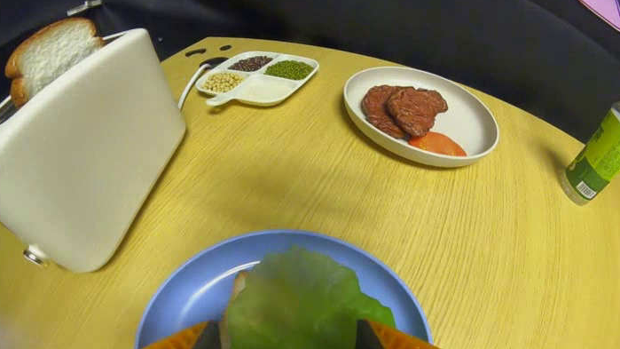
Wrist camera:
Operator: Which one is less deep in the scene, the round wooden table seen at x=515, y=255 or the small divided dish seen at x=257, y=78? Return JSON.
Robot: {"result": "round wooden table"}
Operator: how far the white toaster seen at x=71, y=147 from the round wooden table seen at x=515, y=255
Report lengths in cm. Return JSON.
Robot: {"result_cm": 39.5}
Operator: Give me the depth of the orange-red slice seen at x=438, y=144. Report lengths in cm. Return JSON.
Robot: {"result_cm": 31.3}
Operator: Which is closer to where the photo was taken from, the white oval tray seen at x=472, y=126 or the white toaster seen at x=71, y=147? Return JSON.
Robot: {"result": "white toaster"}
Operator: Where along the depth axis is the blue plate seen at x=178, y=298, counting from the camera (cm)? Return JSON.
Robot: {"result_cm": 17.4}
Operator: the depth at pixel x=520, y=245 (cm)? Return JSON.
Robot: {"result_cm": 23.2}
